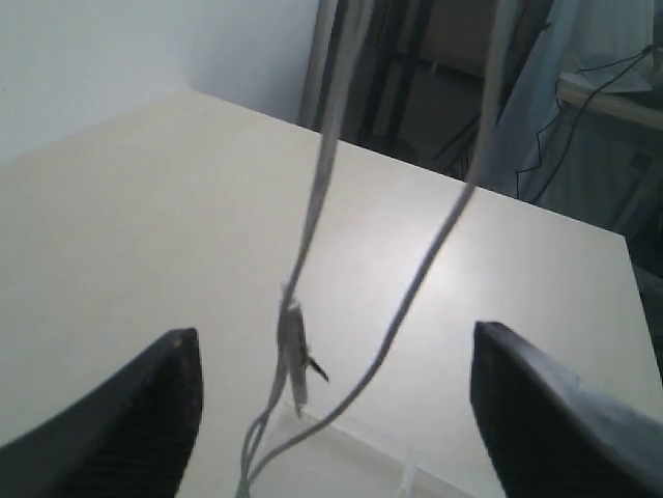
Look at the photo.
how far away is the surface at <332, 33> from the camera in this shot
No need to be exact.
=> 132 cm
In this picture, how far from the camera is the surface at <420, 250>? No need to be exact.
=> 57 cm
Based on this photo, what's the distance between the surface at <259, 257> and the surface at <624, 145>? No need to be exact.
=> 147 cm
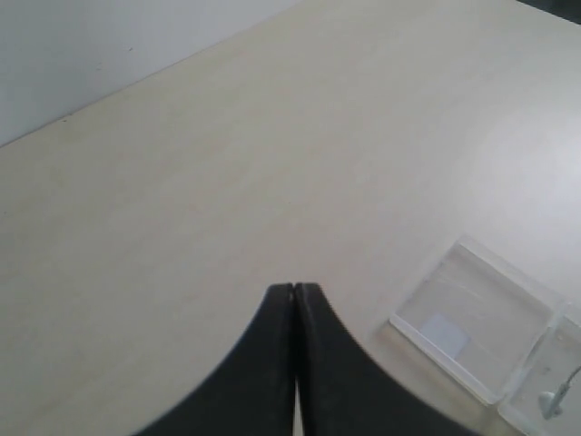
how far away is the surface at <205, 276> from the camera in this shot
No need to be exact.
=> 38 cm
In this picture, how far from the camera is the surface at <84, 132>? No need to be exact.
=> 49 cm
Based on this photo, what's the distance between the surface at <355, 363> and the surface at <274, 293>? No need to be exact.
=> 3 cm
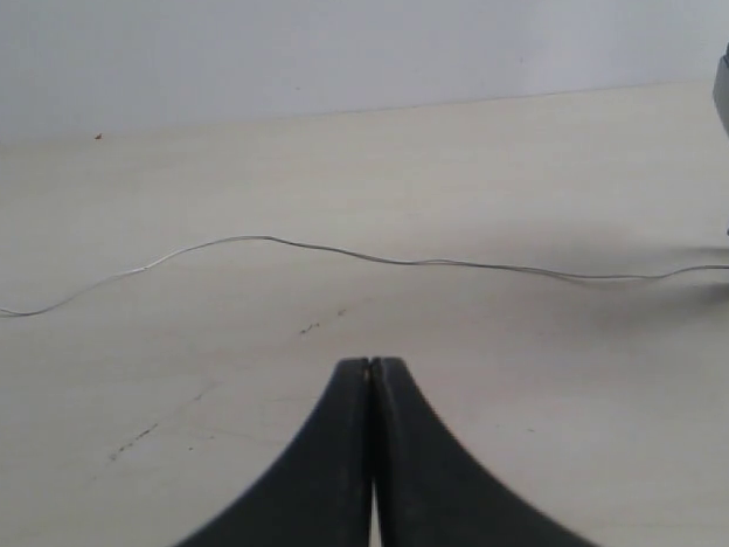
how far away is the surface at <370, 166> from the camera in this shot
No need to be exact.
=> 56 cm
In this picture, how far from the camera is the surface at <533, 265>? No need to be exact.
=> 42 cm
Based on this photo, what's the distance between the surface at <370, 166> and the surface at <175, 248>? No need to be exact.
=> 20 cm
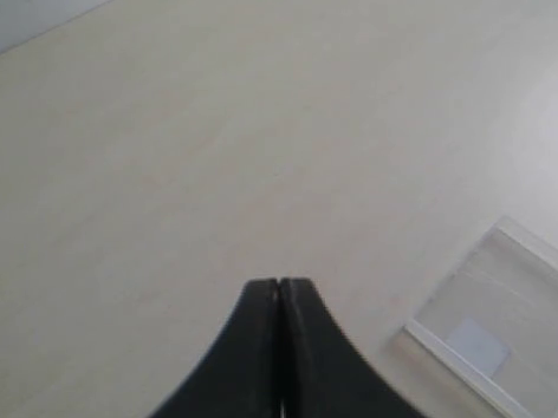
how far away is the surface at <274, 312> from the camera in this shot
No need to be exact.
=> 10 cm
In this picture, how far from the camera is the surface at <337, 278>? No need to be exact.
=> 38 cm
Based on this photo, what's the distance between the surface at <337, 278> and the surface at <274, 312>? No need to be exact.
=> 29 cm
